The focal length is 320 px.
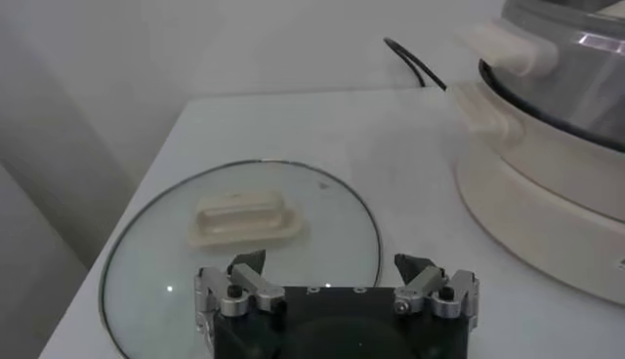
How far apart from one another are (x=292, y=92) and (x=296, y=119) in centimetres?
9.7

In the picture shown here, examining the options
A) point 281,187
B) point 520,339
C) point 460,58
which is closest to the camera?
point 520,339

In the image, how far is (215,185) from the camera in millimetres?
406

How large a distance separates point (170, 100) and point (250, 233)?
1.330ft

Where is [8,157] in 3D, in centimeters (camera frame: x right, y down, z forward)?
(-60.6, -5.4, 63.6)

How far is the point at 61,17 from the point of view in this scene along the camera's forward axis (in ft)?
1.642

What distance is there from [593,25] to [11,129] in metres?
0.847

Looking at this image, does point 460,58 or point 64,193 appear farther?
point 64,193

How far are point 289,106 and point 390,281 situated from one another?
37.2 cm

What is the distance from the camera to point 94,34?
1.704 feet

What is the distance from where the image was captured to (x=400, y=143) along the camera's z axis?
1.570 feet

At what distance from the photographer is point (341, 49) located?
0.566 m

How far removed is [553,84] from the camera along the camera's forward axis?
0.769 feet

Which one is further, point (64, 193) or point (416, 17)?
point (64, 193)

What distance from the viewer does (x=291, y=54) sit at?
0.564m

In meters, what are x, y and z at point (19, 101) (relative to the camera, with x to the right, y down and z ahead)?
(-0.526, -0.148, 0.572)

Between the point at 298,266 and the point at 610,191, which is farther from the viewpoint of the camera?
the point at 298,266

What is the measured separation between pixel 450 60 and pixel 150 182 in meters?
0.548

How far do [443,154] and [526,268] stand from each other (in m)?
0.192

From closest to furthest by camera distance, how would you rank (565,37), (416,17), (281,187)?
(565,37) < (281,187) < (416,17)

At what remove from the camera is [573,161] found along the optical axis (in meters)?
0.237

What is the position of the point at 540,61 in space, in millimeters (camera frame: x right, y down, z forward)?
(162, -87, 226)

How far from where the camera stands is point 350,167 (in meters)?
0.438
